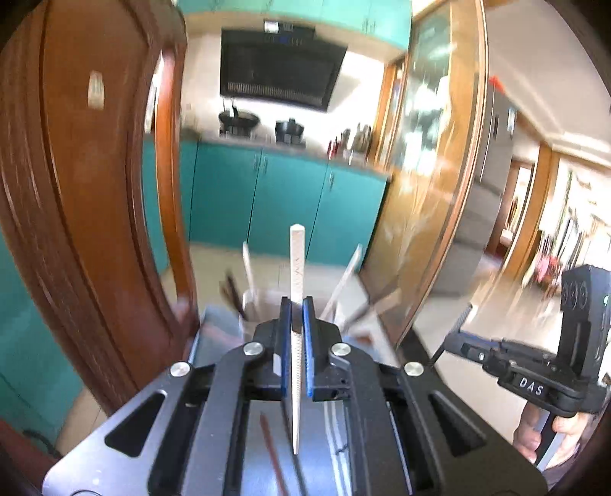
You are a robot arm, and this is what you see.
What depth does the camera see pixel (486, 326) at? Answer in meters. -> Approx. 1.401m
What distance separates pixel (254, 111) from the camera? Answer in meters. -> Approx. 1.712m
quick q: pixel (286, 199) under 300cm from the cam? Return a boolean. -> True
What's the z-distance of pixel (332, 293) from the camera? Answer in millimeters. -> Approx. 1479mm
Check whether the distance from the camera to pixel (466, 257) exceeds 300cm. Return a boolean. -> False
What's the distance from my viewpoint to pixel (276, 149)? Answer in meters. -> Approx. 1.389m
